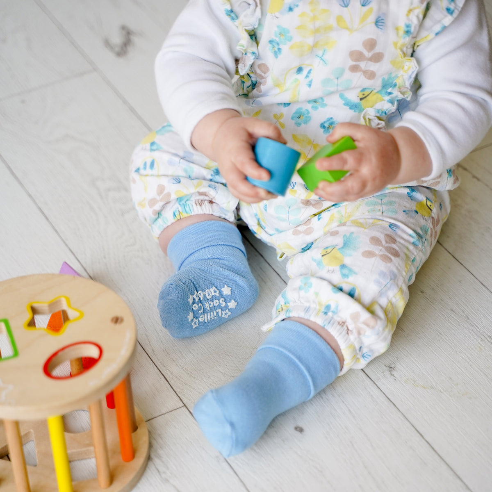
**What is the distance between the camera and the blue sock seen at (267, 388) in centimeters?**
The blue sock seen at (267, 388) sits about 76.4 centimeters away.

**Before the grasp: does the green wooden block fit within a 4.5 centimeters grip aperture?**
yes

**How wide is the blue sock seen at (267, 388), so I know how far to open the claw in centimeters?**
Something like 4.9 centimeters.

**Can I get the width of the wooden dowel seen at (100, 444) in centimeters?**
1.0 centimeters wide.

